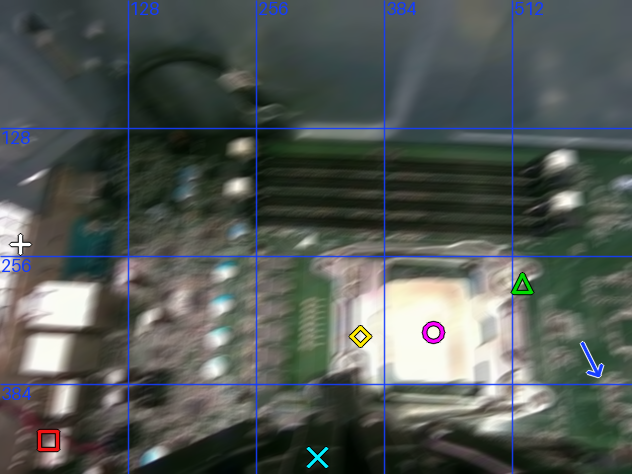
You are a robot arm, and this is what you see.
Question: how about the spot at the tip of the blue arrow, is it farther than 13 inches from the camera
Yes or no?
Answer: no

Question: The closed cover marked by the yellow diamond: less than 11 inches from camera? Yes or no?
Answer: yes

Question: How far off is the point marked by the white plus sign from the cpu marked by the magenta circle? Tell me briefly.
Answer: Just about 6.6 inches.

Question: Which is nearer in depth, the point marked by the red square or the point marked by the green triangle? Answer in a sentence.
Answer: Pretty sure it's the point marked by the red square.

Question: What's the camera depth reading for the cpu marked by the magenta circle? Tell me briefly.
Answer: Estimated at 6.5 inches.

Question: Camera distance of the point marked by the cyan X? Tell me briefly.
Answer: Depth: 3.4 inches.

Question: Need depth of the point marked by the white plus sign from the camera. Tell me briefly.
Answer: Maybe 5.8 inches.

